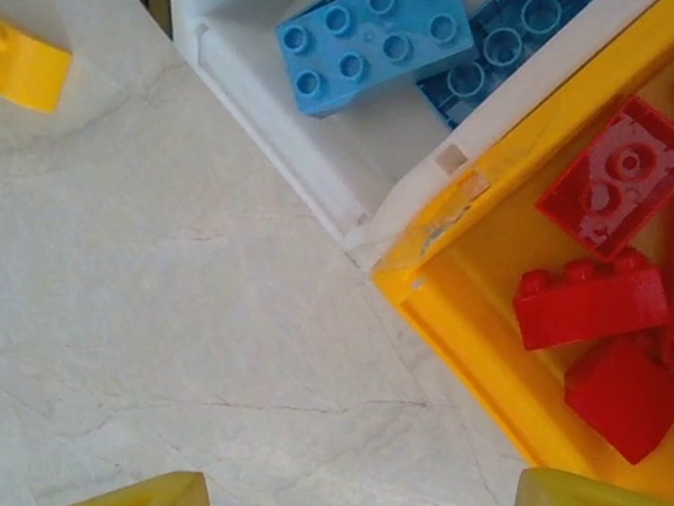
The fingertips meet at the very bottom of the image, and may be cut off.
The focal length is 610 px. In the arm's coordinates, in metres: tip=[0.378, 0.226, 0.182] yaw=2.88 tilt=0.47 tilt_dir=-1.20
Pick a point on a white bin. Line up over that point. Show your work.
White bin: pixel (280, 114)
Where the gripper would land: (461, 343)
Offset right in the image ~ -0.064 m
Offset up in the image ~ 0.081 m
Image right, in the arm's axes = (cos(yaw), sin(yaw)) = (cos(2.88), sin(2.88)) = (-0.966, 0.259)
Image up, in the arm's axes = (-sin(yaw), cos(yaw)) = (-0.259, -0.966)
Move = offset right * image right + offset up * image up = -0.064 * (-0.966, 0.259) + 0.081 * (-0.259, -0.966) = (0.041, -0.095) m
Goal = tip + move = (0.378, 0.226) + (0.041, -0.095) = (0.419, 0.131) m
Length of the move = sqrt(0.041**2 + (-0.095)**2) = 0.103 m
Already lined up (within 0.02 m)? 0.103 >= 0.02, so no
